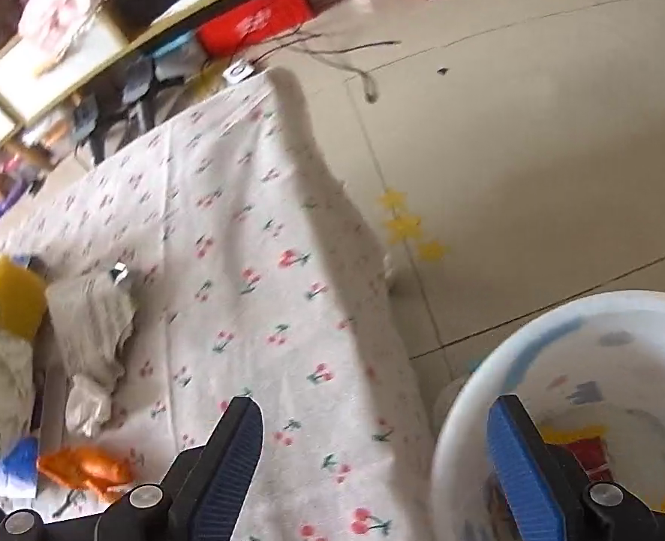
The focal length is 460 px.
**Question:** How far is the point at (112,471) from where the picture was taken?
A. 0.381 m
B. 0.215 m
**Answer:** B. 0.215 m

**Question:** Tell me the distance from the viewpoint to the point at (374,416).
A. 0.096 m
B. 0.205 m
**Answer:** B. 0.205 m

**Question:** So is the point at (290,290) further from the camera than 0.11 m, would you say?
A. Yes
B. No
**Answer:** A. Yes

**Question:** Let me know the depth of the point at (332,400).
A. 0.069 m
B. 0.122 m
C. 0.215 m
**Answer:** C. 0.215 m

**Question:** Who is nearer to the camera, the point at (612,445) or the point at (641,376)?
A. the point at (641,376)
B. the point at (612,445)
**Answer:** A. the point at (641,376)

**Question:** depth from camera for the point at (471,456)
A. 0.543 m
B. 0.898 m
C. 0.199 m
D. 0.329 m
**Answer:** C. 0.199 m

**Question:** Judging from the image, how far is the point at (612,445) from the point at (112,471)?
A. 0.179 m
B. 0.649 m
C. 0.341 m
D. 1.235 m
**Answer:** C. 0.341 m

